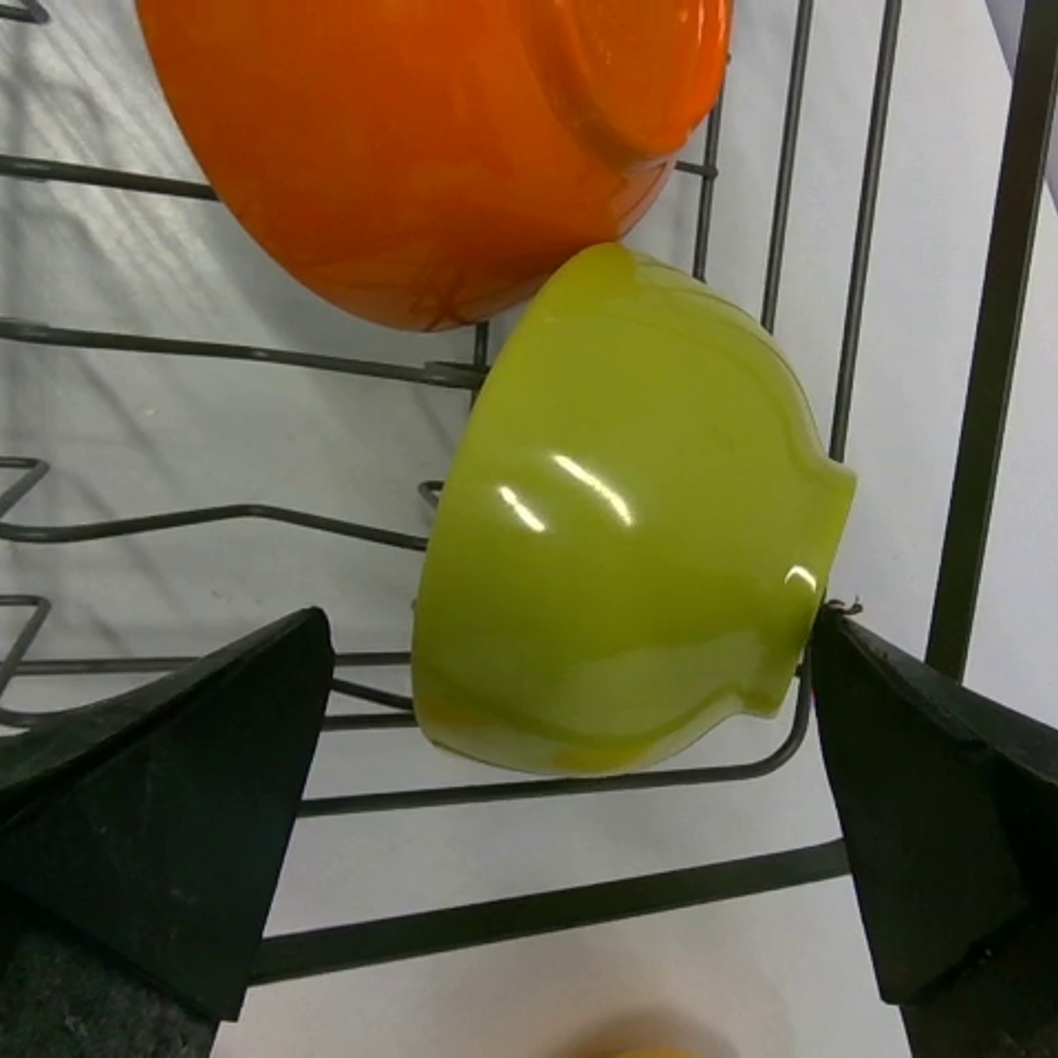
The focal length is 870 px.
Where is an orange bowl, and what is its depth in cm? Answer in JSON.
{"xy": [426, 133], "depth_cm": 13.1}
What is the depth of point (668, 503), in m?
0.14
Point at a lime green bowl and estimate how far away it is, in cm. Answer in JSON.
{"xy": [624, 519], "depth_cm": 13.4}
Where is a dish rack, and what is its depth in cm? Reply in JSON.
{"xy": [999, 331], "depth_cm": 17.1}
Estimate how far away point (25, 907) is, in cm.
7.2
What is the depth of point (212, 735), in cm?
10.5
